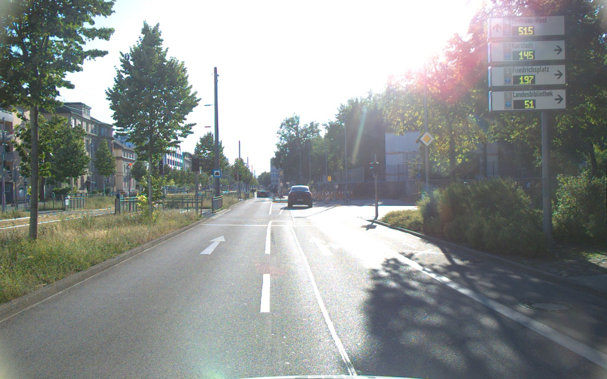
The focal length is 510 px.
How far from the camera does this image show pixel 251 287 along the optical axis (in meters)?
8.06

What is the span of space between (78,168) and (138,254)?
37193 millimetres

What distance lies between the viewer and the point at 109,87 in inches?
782

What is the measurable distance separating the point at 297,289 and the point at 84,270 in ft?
12.4

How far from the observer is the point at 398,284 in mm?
8463

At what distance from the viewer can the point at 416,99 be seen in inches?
953

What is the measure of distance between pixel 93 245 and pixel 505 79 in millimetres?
9877

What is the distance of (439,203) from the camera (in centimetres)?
1622

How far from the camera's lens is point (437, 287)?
8.20m

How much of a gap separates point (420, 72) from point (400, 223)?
22.5ft

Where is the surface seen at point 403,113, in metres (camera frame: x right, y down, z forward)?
(4.29, -3.14, 23.09)

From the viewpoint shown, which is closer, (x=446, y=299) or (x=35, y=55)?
(x=446, y=299)

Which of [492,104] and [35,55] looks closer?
[35,55]

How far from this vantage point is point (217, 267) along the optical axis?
396 inches

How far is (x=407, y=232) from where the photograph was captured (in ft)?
60.9

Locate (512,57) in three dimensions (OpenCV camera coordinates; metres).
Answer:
(4.92, -2.96, 12.32)

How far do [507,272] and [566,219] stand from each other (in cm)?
476

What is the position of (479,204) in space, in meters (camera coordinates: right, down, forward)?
(6.02, 0.61, 17.96)

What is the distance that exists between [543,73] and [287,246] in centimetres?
764

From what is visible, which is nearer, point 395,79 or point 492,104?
point 492,104

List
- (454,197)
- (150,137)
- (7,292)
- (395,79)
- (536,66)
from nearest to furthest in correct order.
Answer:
(7,292)
(536,66)
(454,197)
(150,137)
(395,79)

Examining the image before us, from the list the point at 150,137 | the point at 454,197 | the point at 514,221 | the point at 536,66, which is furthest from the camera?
the point at 150,137

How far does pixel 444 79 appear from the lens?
2325 cm
